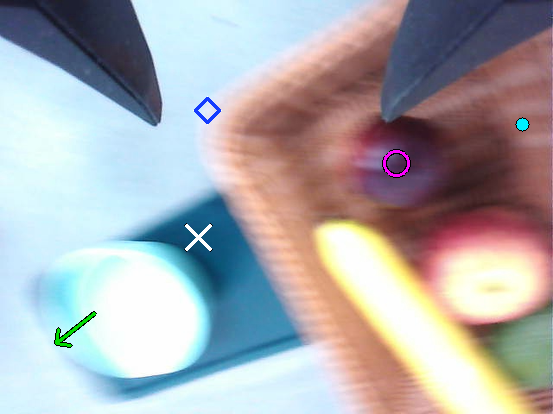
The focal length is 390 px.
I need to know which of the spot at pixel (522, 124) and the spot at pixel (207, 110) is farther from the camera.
The spot at pixel (207, 110)
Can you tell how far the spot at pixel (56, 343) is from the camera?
About 17.6 inches
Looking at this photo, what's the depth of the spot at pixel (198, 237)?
About 13.8 inches
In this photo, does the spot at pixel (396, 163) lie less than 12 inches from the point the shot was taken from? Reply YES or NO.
YES
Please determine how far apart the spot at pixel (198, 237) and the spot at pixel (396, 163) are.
About 7.6 inches
